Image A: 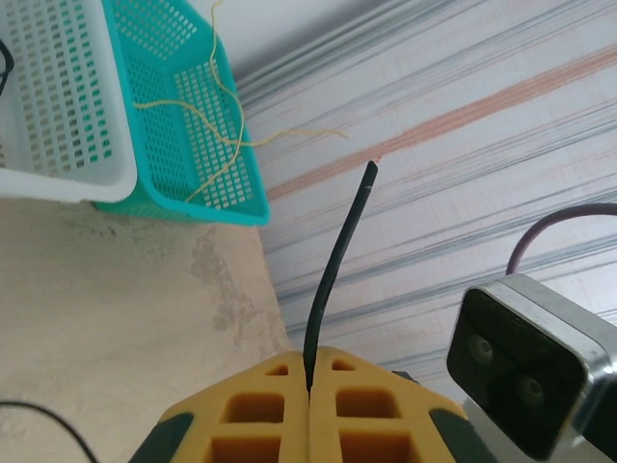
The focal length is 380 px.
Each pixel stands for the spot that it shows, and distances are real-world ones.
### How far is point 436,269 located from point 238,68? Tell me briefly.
They're about 63.0 centimeters apart.

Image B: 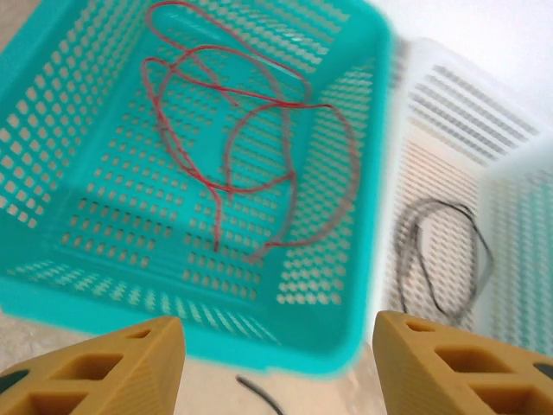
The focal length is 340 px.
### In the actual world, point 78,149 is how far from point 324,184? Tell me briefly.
Around 21.5 centimeters, point to point.

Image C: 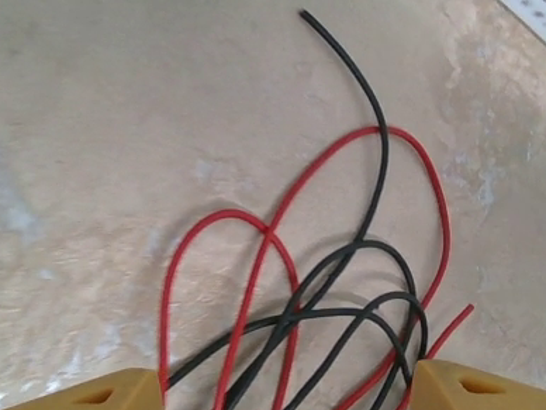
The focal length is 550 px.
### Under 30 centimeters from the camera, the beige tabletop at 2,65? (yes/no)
yes

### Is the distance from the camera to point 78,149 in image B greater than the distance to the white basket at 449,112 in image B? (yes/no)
no

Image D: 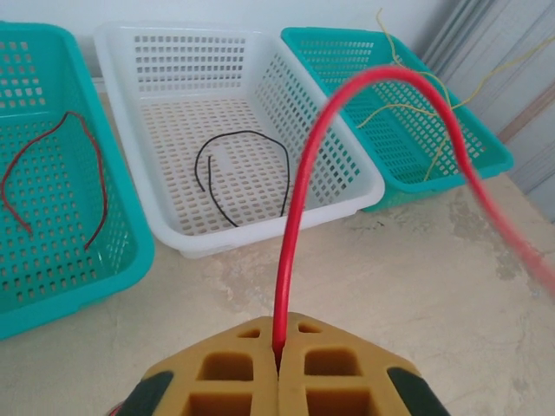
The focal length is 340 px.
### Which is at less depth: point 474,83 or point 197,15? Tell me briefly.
Going with point 197,15.

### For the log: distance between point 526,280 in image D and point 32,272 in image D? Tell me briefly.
approx 65.5 centimeters

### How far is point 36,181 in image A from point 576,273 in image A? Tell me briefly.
Somewhere around 76.1 centimeters.

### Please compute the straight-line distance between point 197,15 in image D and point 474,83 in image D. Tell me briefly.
They're about 61.6 centimeters apart.

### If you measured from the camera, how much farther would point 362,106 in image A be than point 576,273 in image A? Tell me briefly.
Just about 14.4 centimeters.

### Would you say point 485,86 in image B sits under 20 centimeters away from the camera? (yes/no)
no

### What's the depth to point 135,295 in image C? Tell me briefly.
Depth: 18.9 centimeters.

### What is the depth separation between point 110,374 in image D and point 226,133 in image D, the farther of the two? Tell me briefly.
Something like 20.2 centimeters.

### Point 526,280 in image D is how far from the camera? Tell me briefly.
Close to 51.4 centimeters.

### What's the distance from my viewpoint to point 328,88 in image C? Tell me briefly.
Maybe 23.0 centimeters.

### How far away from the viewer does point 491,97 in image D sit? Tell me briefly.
I'd say 73.3 centimeters.

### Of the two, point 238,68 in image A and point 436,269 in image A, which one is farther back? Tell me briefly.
Probably point 238,68 in image A.

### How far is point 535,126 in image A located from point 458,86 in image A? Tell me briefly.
Approximately 15.8 centimeters.

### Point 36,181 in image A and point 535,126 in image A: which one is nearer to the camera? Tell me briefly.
Should be point 36,181 in image A.

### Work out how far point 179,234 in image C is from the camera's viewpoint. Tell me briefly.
It's roughly 19.7 centimeters from the lens.

